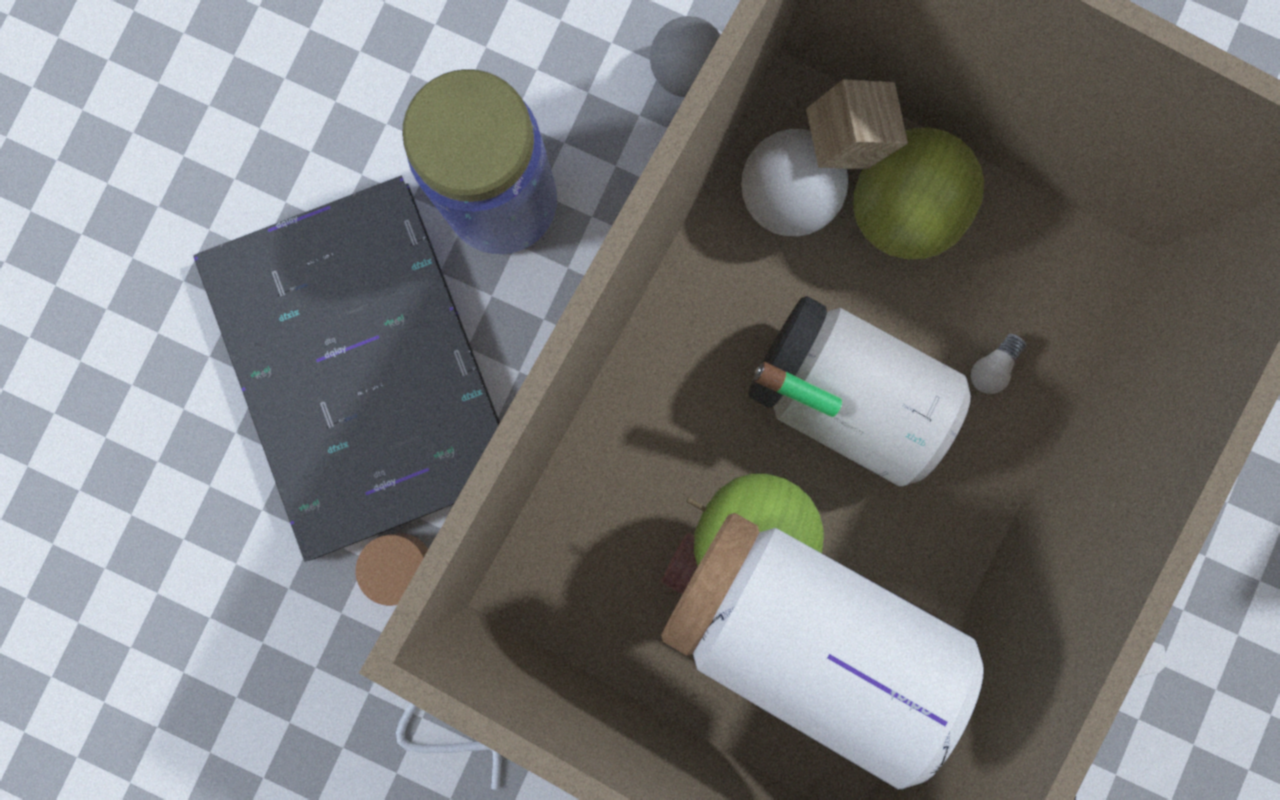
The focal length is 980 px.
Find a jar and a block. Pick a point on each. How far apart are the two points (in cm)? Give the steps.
Jar: pixel (874, 389), depth ≈ 48.3 cm
Block: pixel (856, 124), depth ≈ 47.2 cm
Offset across the image ≈ 12.8 cm
Depth offset = 48.3 - 47.2 = 1.1 cm
Distance = √(offset across the image² + depth offset²) = √(12.8² + 1.1²) = 12.8 cm
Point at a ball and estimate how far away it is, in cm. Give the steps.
Position in the image: (791, 185)
Opposite edges: (756, 148), (828, 222)
Apparent span = √((828 - 756)² + (222 - 148)²) = 103 px
Physical span ≈ 5.5 cm
Distance from the camera = focal length × physical span / apparent span = 980 × 5.5 / 103 = 52.3 cm
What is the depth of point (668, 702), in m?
0.536
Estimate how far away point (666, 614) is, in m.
0.540
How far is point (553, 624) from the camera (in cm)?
54.0
